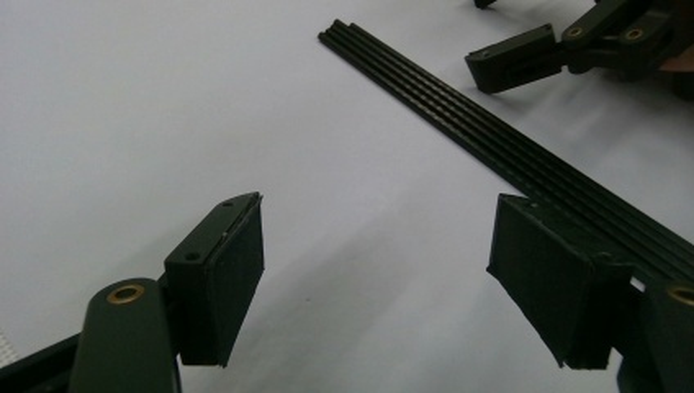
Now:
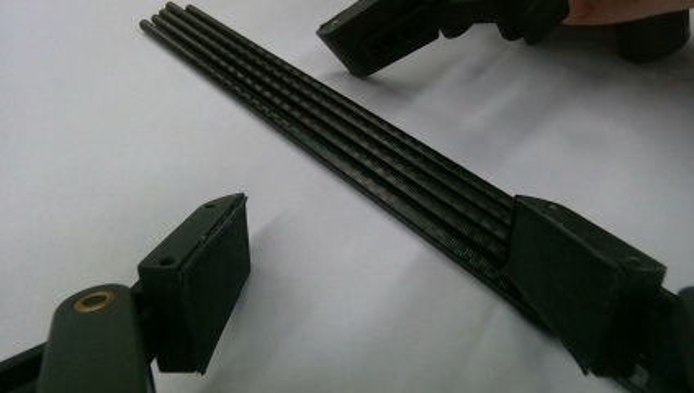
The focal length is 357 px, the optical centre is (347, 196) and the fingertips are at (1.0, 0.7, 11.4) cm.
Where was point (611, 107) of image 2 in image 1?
[669, 132]
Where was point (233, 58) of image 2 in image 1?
[392, 67]
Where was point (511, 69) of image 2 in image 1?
[594, 97]
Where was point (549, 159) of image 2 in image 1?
[627, 166]
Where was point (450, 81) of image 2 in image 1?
[551, 102]
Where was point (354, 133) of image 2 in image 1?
[490, 133]
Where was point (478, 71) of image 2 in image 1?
[570, 96]
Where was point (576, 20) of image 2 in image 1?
[666, 67]
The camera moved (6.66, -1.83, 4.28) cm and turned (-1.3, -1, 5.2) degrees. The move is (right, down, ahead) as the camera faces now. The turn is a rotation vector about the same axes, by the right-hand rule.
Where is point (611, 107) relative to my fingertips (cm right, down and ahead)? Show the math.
Match in image 1: (669, 132)
Lens distortion: small
Corrected for the turn = (669, 132) rotated by (1.3, 1, -5.2) degrees = (675, 93)
Shift in x = 675 − 611 = 64 px
Pixels from centre = 675 − 347 = 328 px
Depth = (focal length × move right − pixels from centre × move ahead) ÷ shift = (357 × 6.66 − 328 × 4.28) ÷ 64 = (2377.62 − 1403.84) ÷ 64 = 973.78 ÷ 64 = 15.2 cm
Right of the camera ≈ 11.4 cm
Down from the camera ≈ -3.9 cm
From the fingertips = (right, down, depth) − fingertips = (11.4, -3.9, 15.2) − (1.0, 0.7, 11.4) = (10.4, -4.6, 3.8) cm
Would closing now pinch that exact spot? no
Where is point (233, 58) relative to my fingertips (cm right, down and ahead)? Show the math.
Match in image 1: (392, 67)
Lens distortion: small
Corrected for the turn = (392, 67) rotated by (1.3, 1, -5.2) degrees = (386, 54)
Shift in x = 386 − 233 = 153 px
Pixels from centre = 386 − 347 = 39 px
Depth = (focal length × move right − pixels from centre × move ahead) ÷ shift = (357 × 6.66 − 39 × 4.28) ÷ 153 = (2377.62 − 166.92) ÷ 153 = 2210.7 ÷ 153 = 14.4 cm
Right of the camera = (x − centre x) × depth ÷ focal length = (233 − 347) × 14.4 ÷ 357 = -4.6 cm
Down from the camera = (y − centre y) × depth ÷ focal length = (58 − 196) × 14.4 ÷ 357 = -5.6 cm
From the fingertips = (right, down, depth) − fingertips = (-4.6, -5.6, 14.4) − (1.0, 0.7, 11.4) = (-5.6, -6.3, 3.0) cm
Would closing now pinch that exact spot? no
